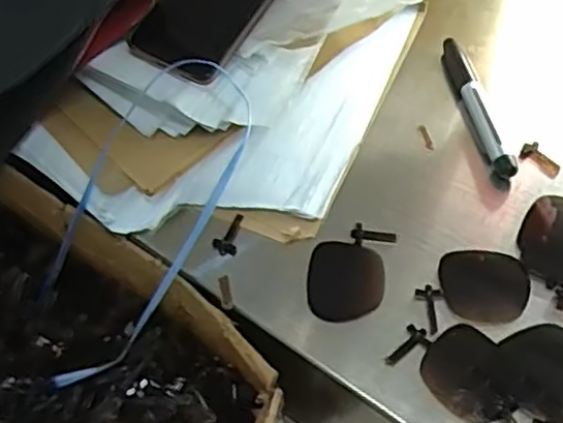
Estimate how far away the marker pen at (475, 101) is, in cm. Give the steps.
Edges: (444, 41), (509, 181)
Real size across the line of sight ~ 11.6 cm
Apparent size = sqrt((509 - 444)**2 + (181 - 41)**2) = 154 px
Focal length ~ 680 px
Distance from the camera = focal length * real size / apparent size = 680 * 11.6 / 154 = 51.2 cm
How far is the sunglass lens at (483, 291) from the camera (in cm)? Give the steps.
Edges: (439, 286), (531, 286)
Real size across the line of sight ~ 5.6 cm
Apparent size = 531 - 439 = 92 px
Distance from the camera = focal length * real size / apparent size = 680 * 5.6 / 92 = 41.4 cm
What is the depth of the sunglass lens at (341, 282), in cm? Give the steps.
Edges: (343, 242), (343, 322)
Real size across the line of sight ~ 5.1 cm
Apparent size = 322 - 242 = 80 px
Distance from the camera = focal length * real size / apparent size = 680 * 5.1 / 80 = 43.3 cm
